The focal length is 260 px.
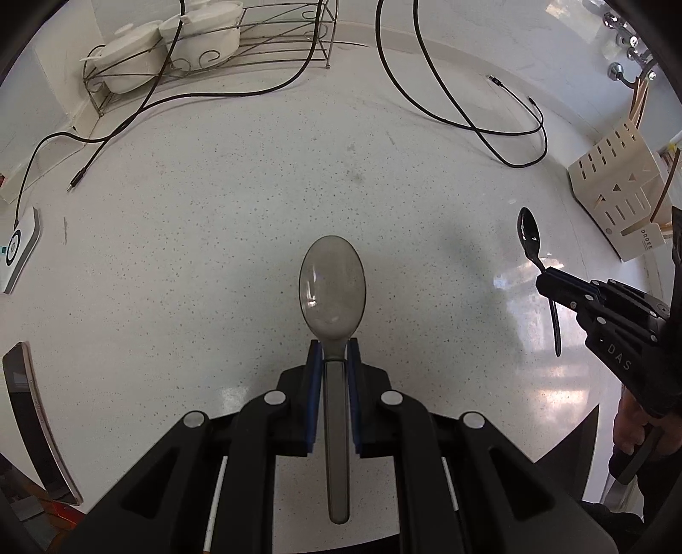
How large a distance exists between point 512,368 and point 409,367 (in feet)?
0.325

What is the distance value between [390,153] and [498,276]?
14.2 cm

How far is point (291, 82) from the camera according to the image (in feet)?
0.711

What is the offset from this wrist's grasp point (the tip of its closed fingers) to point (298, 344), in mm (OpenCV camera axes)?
(-24, 1, 26)

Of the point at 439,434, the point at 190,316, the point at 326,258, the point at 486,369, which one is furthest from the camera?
the point at 486,369

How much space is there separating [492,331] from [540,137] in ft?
1.210

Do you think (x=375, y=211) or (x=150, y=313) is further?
(x=375, y=211)

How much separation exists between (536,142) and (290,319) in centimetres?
43.3

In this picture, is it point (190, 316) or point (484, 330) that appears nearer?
point (190, 316)

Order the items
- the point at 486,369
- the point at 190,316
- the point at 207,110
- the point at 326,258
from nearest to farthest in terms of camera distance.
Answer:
the point at 326,258 → the point at 190,316 → the point at 486,369 → the point at 207,110

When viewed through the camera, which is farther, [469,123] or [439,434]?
[469,123]

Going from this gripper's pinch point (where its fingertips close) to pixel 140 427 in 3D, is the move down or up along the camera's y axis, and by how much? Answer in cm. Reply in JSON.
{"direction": "down", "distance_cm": 6.3}

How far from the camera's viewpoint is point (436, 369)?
0.165m

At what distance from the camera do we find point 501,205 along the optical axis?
0.704ft

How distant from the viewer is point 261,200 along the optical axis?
0.177 m

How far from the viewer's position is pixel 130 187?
0.162m

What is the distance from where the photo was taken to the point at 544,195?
237 millimetres

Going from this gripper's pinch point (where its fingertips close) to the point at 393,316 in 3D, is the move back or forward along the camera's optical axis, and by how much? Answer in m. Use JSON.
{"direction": "forward", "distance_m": 0.040}

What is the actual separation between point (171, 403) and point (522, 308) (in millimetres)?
283

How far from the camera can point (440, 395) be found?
0.529ft

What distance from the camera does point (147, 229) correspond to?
15.7 centimetres

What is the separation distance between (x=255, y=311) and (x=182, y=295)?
0.172ft

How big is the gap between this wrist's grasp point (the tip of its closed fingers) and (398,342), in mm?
54

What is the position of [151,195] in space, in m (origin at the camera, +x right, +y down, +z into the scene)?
(-0.151, -0.073, 0.164)

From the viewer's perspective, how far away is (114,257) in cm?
14.7

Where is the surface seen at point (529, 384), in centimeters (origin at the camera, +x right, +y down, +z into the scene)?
(16.9, 8.6, 17.3)

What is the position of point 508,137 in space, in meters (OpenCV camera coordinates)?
(0.232, -0.202, 0.256)
